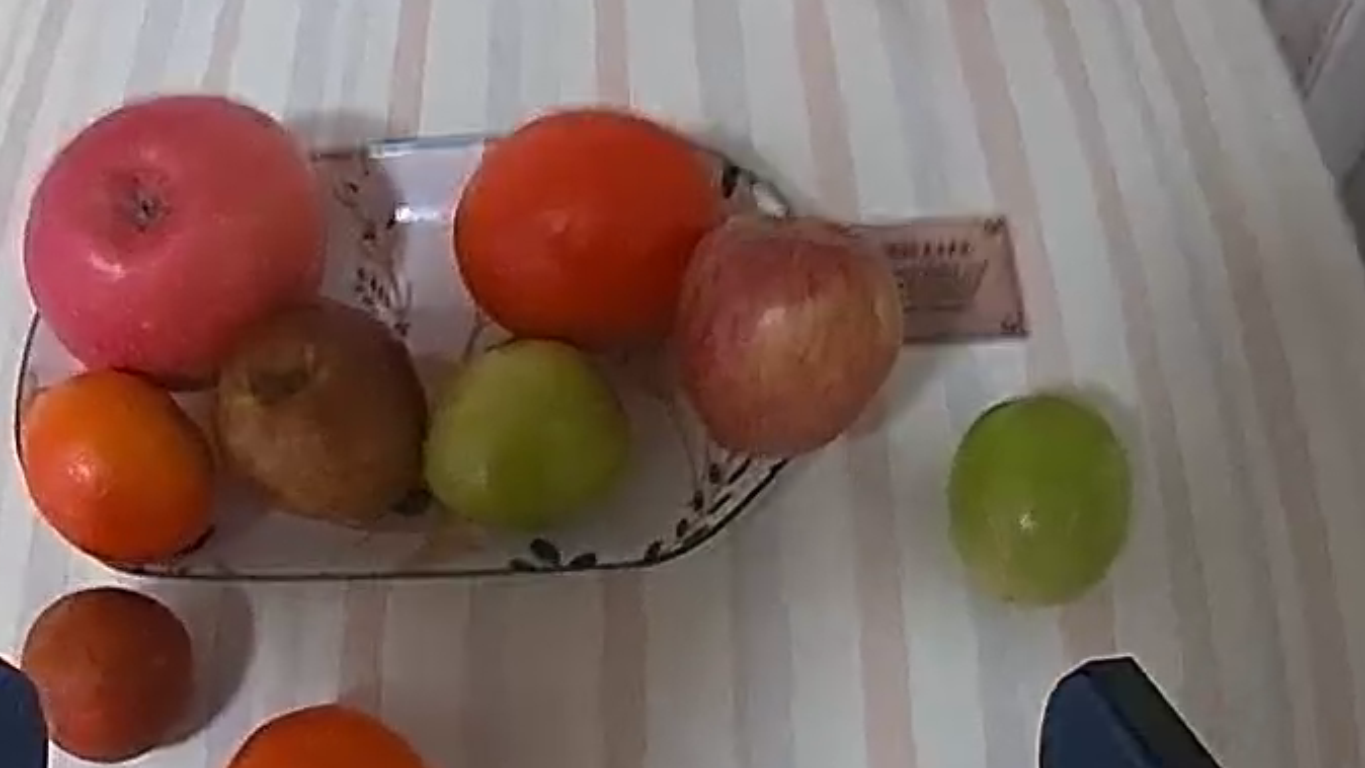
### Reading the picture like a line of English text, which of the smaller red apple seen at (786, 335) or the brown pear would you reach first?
The brown pear.

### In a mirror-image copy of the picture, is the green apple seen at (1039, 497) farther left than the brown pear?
Yes.

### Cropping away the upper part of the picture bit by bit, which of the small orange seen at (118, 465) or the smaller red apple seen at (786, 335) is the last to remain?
The small orange.

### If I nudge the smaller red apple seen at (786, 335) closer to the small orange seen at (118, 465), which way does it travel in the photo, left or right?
Left.

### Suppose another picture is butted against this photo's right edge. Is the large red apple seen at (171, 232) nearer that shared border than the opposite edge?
No.

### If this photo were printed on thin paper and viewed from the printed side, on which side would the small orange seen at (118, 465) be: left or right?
Left.

